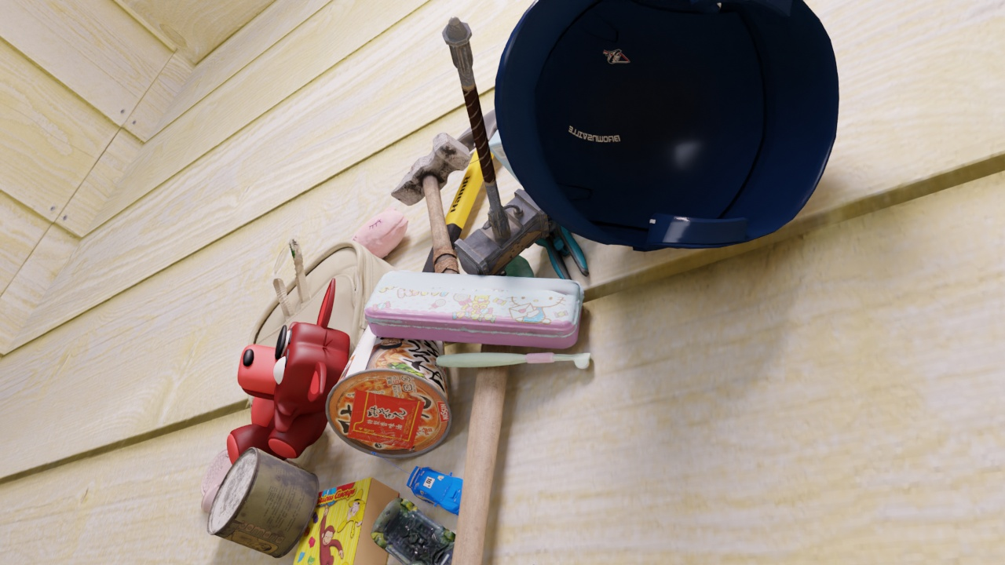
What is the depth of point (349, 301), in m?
0.869
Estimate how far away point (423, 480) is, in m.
0.656
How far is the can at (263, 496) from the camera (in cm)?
73.1
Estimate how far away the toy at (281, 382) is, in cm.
80.1
